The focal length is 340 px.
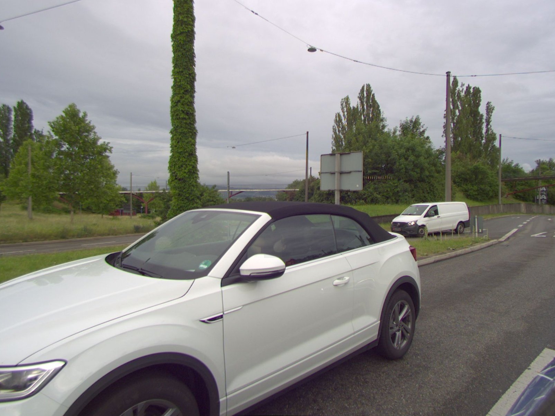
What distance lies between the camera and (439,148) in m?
34.7

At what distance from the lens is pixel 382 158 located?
109 ft

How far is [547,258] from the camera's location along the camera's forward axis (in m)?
9.90

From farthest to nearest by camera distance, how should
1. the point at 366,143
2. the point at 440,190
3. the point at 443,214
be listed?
1. the point at 366,143
2. the point at 440,190
3. the point at 443,214

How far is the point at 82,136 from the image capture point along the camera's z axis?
1120 inches

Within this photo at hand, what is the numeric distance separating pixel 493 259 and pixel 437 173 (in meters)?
25.9

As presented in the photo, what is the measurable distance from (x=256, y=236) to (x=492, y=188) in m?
53.4

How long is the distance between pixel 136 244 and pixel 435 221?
759 inches

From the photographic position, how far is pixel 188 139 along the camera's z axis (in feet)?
46.4

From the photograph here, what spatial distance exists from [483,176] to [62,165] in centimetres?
4886

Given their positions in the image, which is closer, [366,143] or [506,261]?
[506,261]

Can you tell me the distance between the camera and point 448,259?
9.81 metres

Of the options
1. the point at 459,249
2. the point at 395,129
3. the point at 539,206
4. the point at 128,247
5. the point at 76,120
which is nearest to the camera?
the point at 128,247

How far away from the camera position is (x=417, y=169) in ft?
107

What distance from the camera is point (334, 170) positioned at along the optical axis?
47.6 ft

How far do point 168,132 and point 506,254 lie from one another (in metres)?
12.9

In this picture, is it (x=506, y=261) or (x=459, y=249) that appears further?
(x=459, y=249)

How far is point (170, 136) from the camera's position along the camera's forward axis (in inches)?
558

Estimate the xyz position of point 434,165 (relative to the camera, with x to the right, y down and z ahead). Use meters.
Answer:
(15.40, -4.06, 34.02)

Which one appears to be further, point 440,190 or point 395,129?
point 395,129

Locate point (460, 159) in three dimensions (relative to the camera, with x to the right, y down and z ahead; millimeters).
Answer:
(27425, -6953, 51890)

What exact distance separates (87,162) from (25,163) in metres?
28.3

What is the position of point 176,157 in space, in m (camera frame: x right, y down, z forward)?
(-4.14, -2.00, 14.09)
